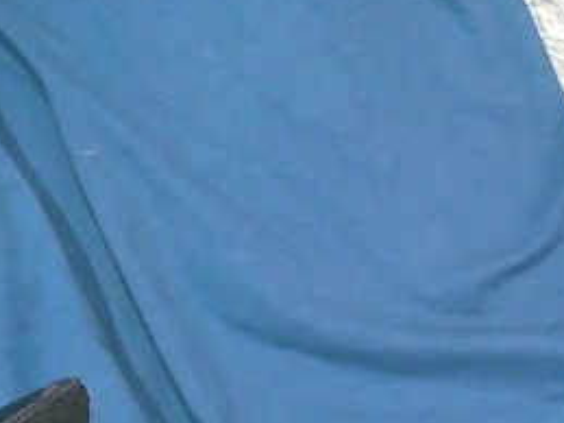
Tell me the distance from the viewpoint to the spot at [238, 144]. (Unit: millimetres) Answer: 378
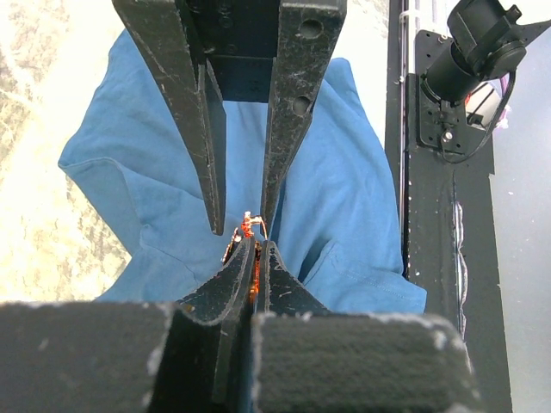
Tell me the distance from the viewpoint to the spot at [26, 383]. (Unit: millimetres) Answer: 30
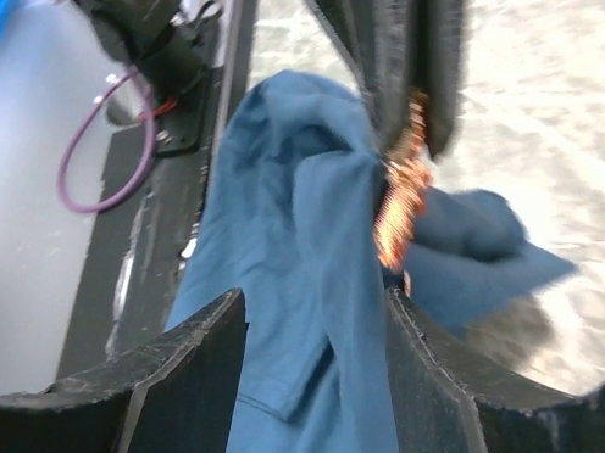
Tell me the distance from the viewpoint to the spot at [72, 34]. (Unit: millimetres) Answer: 689
